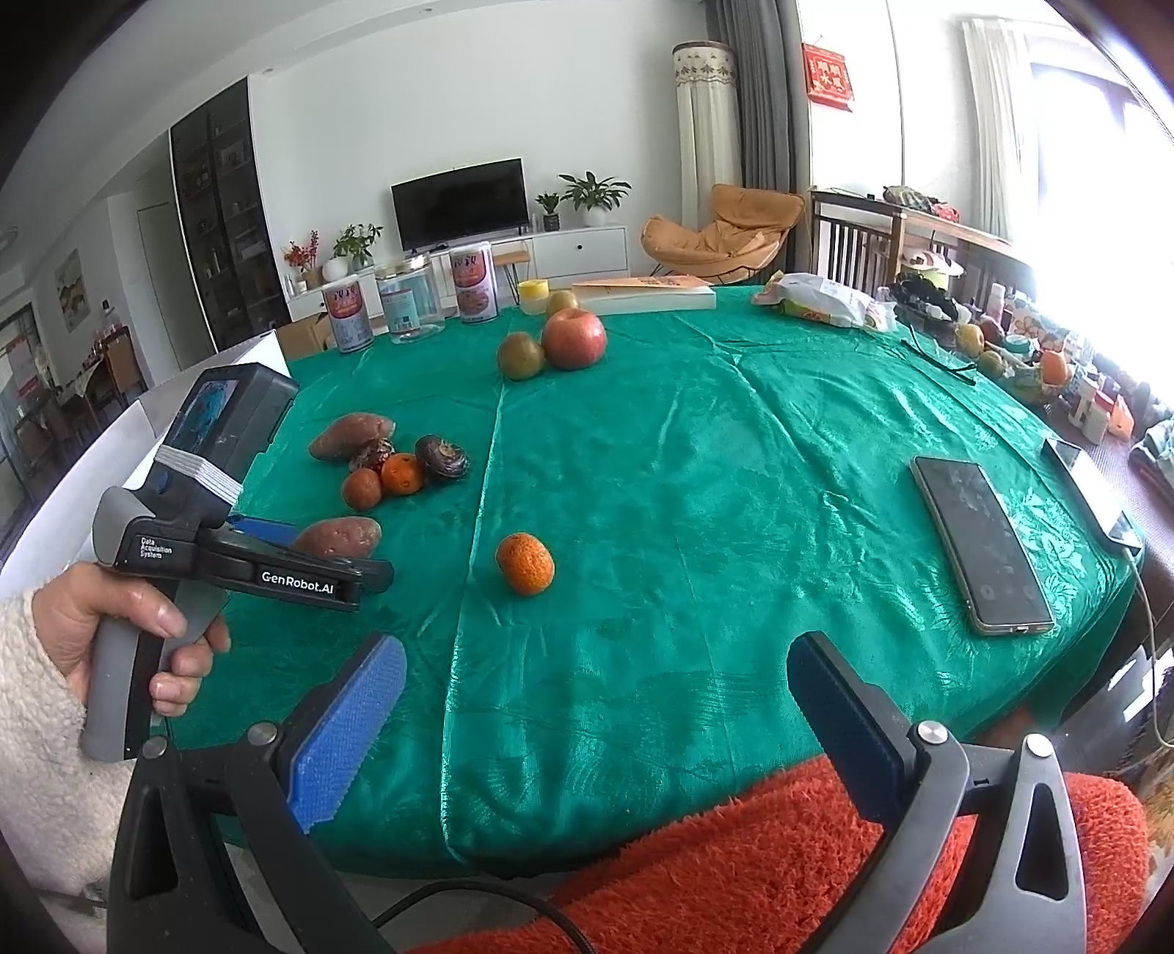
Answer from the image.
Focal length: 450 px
Estimate the red apple seen at column 572, row 336's real width, not how big it looks in the image. Answer in meters. -> 0.065 meters
camera to the phone seen at column 952, row 501 distance pls
Answer in meters. -> 0.246 meters
